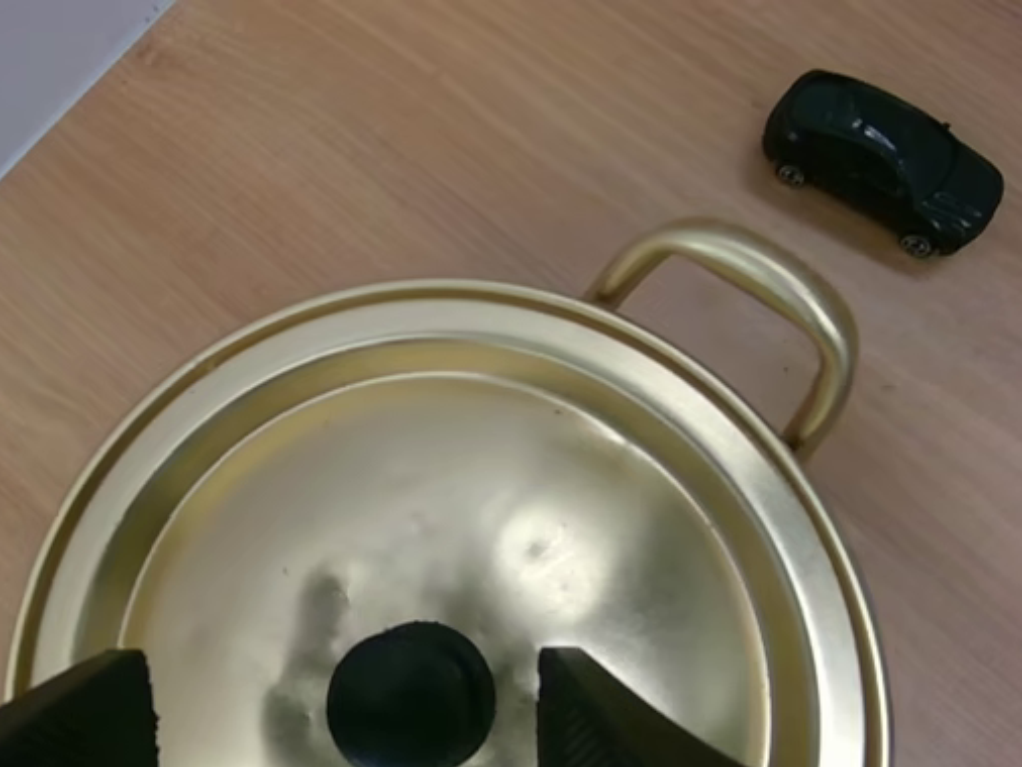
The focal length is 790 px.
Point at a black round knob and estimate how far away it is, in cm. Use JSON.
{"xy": [413, 697], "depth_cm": 13.1}
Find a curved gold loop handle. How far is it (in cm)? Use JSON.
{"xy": [738, 273], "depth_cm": 14.5}
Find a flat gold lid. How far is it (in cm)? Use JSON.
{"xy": [576, 548], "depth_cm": 15.5}
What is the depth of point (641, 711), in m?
0.09
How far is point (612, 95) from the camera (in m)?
0.25
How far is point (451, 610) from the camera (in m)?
0.15
